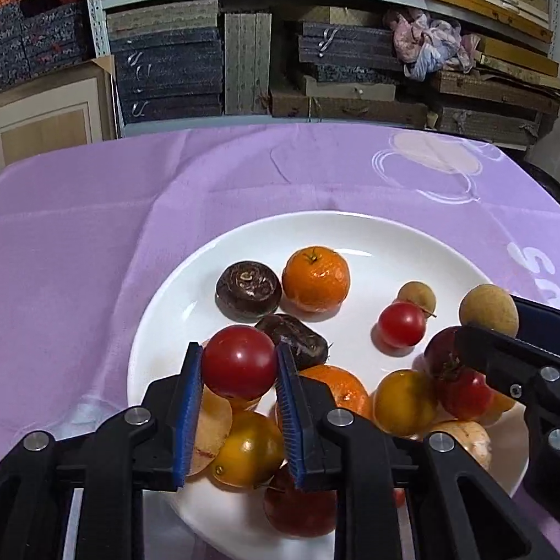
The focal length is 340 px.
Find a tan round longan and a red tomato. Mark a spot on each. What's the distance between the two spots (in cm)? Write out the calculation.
Tan round longan: at (489, 311), depth ≈ 10.7 cm
Red tomato: at (239, 361), depth ≈ 10.8 cm
Difference across the image ≈ 10.0 cm
Depth difference = 10.8 - 10.7 = 0.1 cm
Distance = sqrt(difference across the image^2 + depth difference^2) = sqrt(10.0^2 + 0.1^2) = 10.0 cm
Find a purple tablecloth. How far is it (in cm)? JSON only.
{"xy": [29, 277], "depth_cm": 28.8}
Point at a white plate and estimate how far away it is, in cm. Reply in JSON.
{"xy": [420, 244], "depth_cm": 24.7}
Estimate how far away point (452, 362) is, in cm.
14.5
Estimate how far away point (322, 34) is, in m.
0.948
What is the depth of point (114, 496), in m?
0.052
